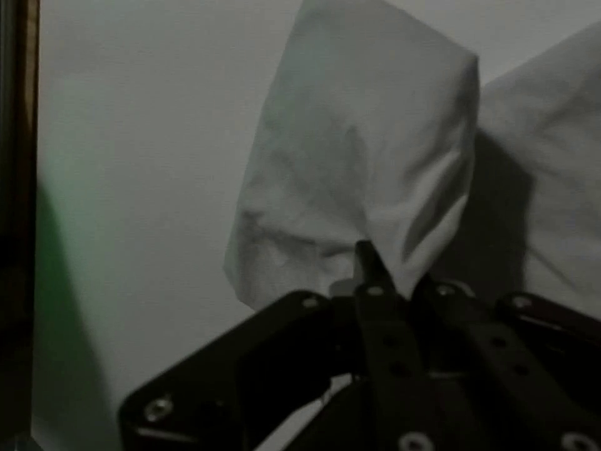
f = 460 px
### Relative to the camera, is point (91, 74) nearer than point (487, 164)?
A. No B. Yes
A

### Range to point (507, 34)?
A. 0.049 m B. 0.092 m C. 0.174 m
C

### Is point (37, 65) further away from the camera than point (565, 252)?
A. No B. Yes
B

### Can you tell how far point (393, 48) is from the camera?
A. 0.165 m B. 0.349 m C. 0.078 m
A

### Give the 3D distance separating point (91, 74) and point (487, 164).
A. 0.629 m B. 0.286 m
B

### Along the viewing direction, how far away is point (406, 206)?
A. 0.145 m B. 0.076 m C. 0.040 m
A

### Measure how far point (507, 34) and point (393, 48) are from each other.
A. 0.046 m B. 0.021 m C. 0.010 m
A

